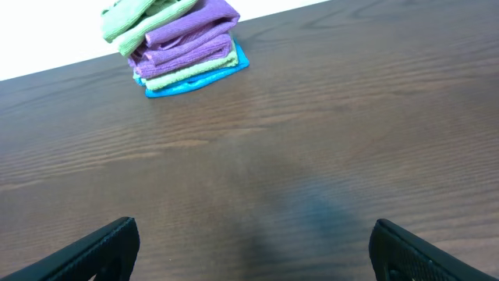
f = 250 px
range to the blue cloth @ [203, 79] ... 0.402 metres.
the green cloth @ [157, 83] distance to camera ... 0.379 metres.
